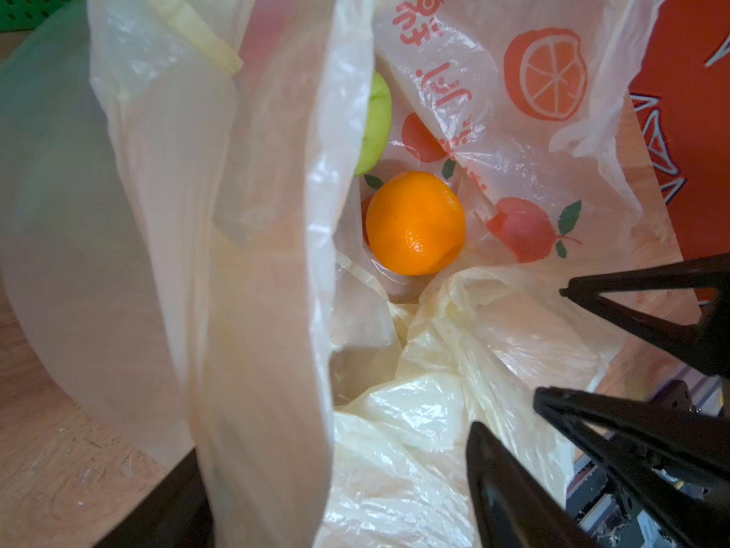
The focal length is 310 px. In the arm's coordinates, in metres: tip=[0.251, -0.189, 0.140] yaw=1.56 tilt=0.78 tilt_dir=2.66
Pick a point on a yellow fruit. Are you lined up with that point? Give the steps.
Yellow fruit: pixel (415, 218)
Where the gripper would land if lowered straight down: (268, 383)
Error right in the picture ≈ 0.082 m
Error up in the picture ≈ 0.101 m
Picture right, in the arm's axes = (cos(yaw), sin(yaw)) = (cos(1.56), sin(1.56)) = (0.011, 1.000)
Picture up, in the arm's axes = (-sin(yaw), cos(yaw)) = (-1.000, 0.011)
Move = error right · picture right + error up · picture up = 0.082 · (0.011, 1.000) + 0.101 · (-1.000, 0.011) = (-0.100, 0.083) m
Target = tip + move = (0.251, -0.189) + (-0.100, 0.083) = (0.151, -0.106) m
Length of the move = √((-0.100)² + 0.083²) = 0.130 m
Lined up (within 0.02 m)? 0.130 ≥ 0.02, so no
